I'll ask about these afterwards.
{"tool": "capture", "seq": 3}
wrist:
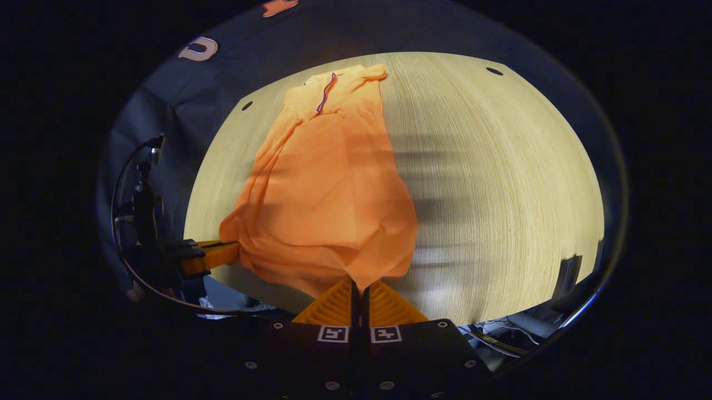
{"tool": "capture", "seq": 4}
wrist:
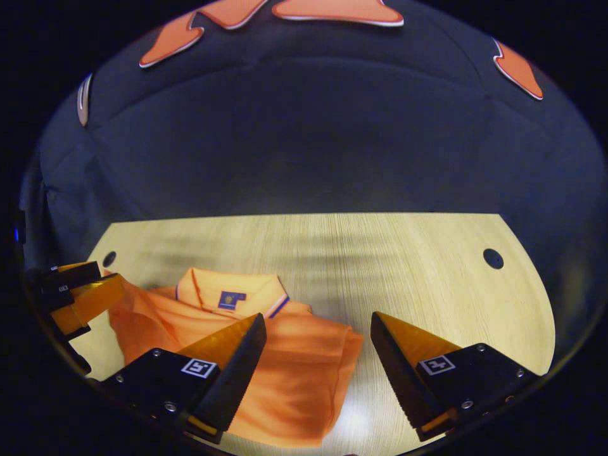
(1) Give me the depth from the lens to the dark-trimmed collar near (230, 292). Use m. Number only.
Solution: 0.259
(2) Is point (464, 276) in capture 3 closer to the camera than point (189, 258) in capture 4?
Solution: Yes.
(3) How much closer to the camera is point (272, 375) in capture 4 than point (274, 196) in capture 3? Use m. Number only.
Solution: 0.083
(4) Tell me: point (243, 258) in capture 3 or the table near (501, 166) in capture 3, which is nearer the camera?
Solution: table near (501, 166) in capture 3
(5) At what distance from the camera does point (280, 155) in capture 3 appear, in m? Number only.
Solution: 0.275
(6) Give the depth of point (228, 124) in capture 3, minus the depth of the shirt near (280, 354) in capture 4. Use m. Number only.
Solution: 0.285
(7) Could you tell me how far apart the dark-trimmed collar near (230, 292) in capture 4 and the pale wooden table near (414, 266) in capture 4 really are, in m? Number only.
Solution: 0.276
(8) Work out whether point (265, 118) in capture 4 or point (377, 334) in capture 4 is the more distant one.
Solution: point (265, 118) in capture 4
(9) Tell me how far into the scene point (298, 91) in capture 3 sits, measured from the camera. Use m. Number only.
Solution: 0.352
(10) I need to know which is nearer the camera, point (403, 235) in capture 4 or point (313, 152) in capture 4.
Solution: point (313, 152) in capture 4
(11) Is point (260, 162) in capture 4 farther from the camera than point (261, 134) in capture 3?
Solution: No.
